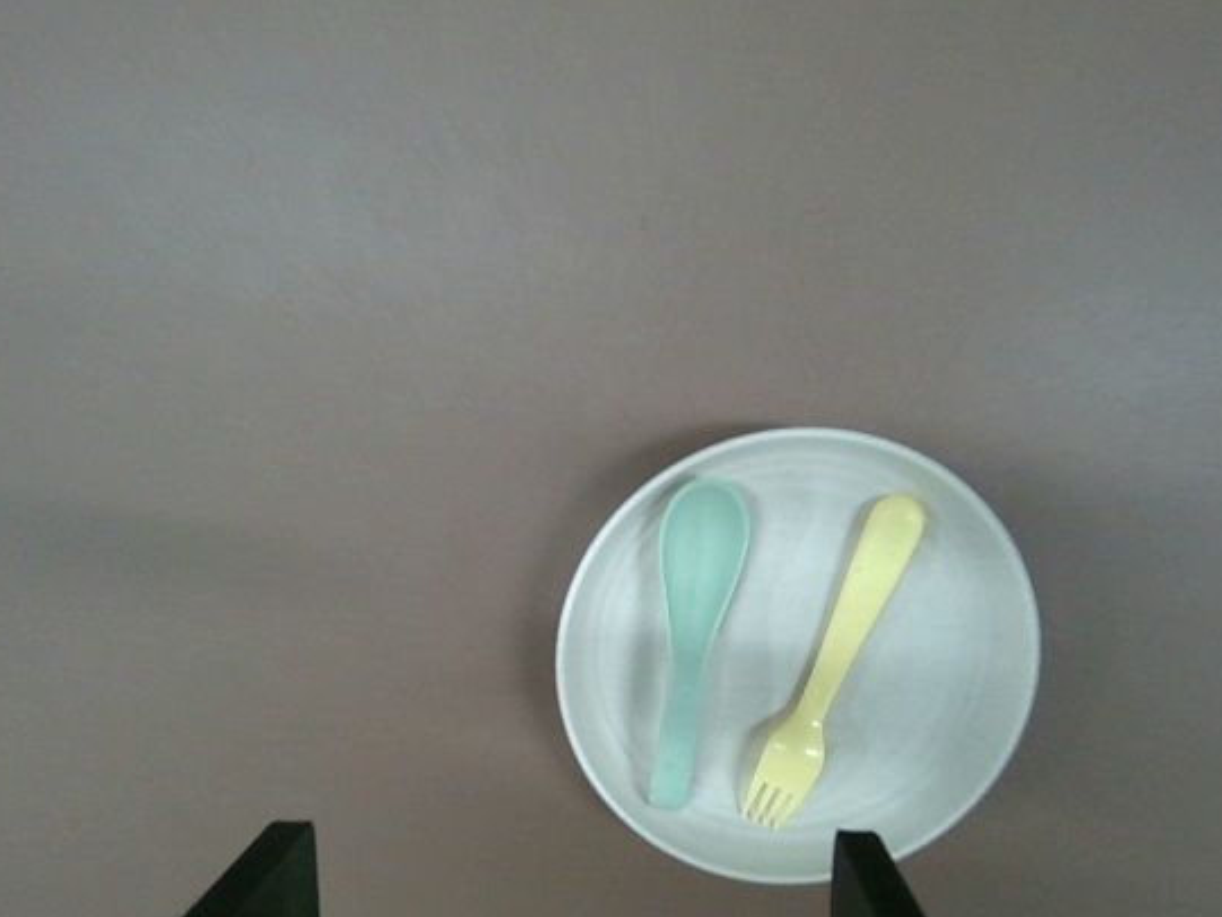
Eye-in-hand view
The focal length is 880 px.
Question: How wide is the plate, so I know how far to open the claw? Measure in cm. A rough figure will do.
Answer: 20cm

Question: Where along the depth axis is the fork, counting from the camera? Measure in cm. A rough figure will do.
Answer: 38cm

